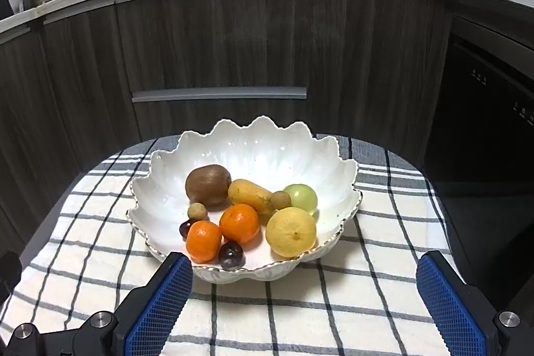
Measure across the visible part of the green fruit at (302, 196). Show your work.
Real span ≈ 4.3 cm
Endpoints: (284, 189), (317, 202)
Apparent span = √((317 - 284)² + (202 - 189)²) = 35 px
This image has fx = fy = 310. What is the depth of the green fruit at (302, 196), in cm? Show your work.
Distance from the camera = focal length × real span / apparent span = 310 × 4.3 / 35 = 38.1 cm
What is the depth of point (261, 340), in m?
0.263
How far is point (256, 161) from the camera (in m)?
0.466
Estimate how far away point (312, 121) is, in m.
0.959
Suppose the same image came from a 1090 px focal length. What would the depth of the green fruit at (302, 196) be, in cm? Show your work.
Distance from the camera = focal length × real span / apparent span = 1090 × 4.3 / 35 = 133.9 cm
